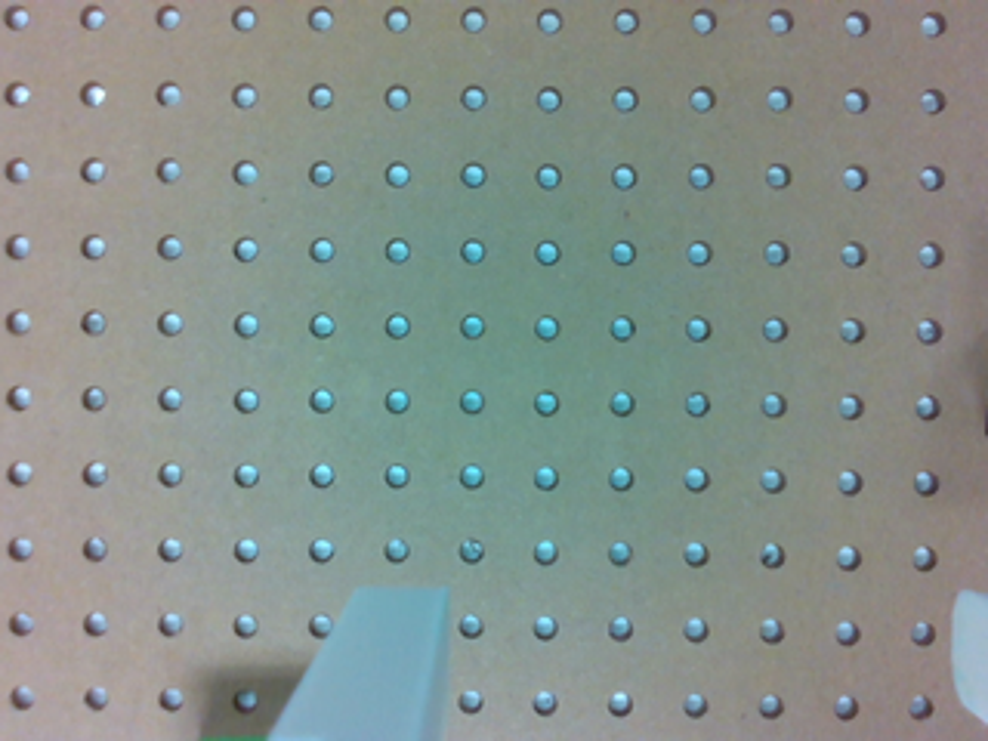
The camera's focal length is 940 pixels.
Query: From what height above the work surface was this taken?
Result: around 319 millimetres
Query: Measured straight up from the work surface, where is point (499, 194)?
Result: around 0 millimetres
